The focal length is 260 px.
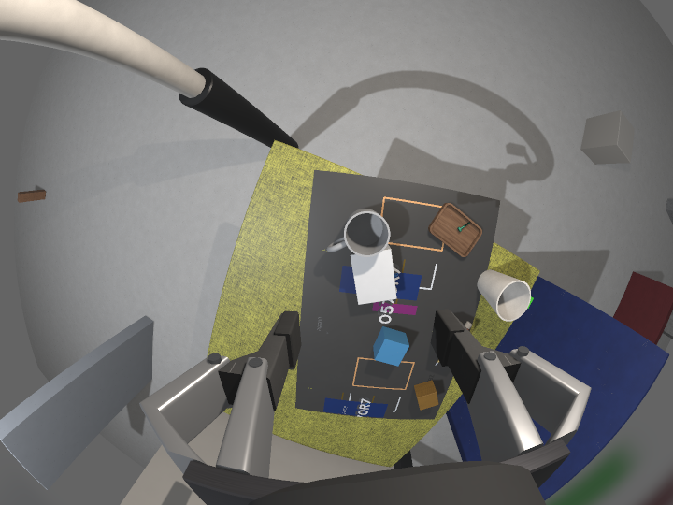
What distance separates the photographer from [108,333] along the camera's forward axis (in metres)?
1.634

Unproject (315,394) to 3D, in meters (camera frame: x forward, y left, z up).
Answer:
(0.562, 0.050, -0.337)

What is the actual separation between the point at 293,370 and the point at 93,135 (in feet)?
7.460

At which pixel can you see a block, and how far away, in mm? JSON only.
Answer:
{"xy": [391, 346], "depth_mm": 463}

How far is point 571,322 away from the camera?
1.915 feet

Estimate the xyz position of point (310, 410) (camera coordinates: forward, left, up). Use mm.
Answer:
(575, 65, -395)

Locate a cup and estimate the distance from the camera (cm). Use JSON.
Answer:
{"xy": [510, 296], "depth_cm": 42.2}

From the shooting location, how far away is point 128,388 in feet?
4.327

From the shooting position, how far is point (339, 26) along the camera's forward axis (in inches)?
41.69

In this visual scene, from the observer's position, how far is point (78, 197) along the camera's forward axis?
1.386m

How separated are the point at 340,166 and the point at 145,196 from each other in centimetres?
152.9

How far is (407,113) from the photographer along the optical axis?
115.2 centimetres

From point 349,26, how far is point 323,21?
0.148 metres

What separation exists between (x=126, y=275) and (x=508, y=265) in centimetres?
214.1

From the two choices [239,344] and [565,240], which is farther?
[565,240]

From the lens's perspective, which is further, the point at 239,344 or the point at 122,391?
the point at 122,391

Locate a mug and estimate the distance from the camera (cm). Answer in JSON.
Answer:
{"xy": [364, 234], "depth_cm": 46.9}

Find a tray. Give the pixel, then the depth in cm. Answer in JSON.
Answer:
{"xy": [450, 231], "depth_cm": 45.7}

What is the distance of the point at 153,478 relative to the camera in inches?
12.58

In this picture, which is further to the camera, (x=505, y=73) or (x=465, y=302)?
(x=505, y=73)

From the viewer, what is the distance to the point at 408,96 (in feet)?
3.711

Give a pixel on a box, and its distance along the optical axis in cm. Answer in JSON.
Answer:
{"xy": [374, 277], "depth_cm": 44.8}
